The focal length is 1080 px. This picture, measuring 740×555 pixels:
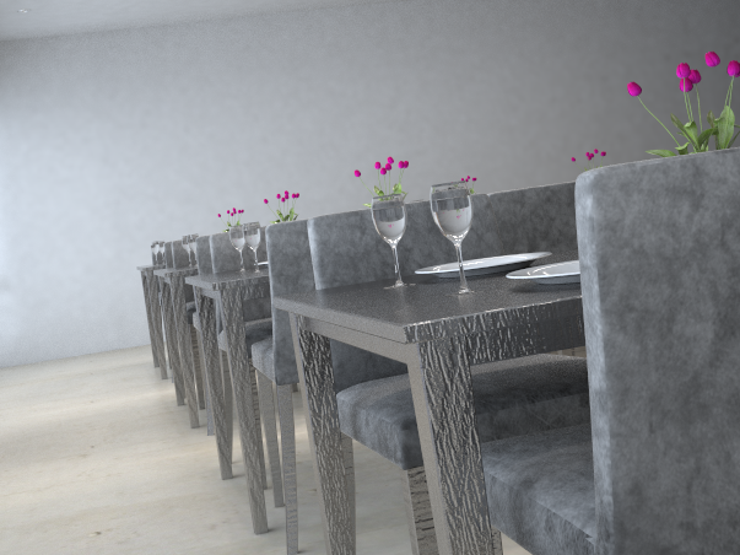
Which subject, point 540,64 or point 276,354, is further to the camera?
point 540,64

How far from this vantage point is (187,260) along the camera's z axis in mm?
5322

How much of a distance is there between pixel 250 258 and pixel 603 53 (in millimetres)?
6565

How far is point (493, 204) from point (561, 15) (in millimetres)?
7089

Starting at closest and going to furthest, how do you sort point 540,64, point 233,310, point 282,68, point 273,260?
point 273,260 → point 233,310 → point 282,68 → point 540,64

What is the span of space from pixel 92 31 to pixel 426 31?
9.13 feet

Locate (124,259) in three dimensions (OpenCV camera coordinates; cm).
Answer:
(-192, -13, 846)

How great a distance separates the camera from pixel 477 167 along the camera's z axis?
9.20 meters

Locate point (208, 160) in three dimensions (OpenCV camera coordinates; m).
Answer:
(-1.30, -0.93, 8.61)

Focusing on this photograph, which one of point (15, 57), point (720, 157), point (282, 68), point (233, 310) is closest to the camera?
point (720, 157)

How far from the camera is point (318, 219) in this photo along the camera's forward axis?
2032mm

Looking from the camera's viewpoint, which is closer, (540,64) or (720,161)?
(720,161)

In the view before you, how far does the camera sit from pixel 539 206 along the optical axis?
2783mm

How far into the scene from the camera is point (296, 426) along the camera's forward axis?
13.8ft

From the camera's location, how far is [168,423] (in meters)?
4.69

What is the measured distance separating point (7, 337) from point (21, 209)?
38.3 inches

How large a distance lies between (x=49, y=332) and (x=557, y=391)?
7183 millimetres

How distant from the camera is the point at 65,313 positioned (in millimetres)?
8361

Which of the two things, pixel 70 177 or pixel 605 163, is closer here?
pixel 70 177

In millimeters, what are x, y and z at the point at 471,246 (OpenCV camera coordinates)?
(195, -62, 2111)

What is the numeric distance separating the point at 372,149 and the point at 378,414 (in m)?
7.35

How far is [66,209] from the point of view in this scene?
835cm

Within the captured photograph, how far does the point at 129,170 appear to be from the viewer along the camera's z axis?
8.46 meters
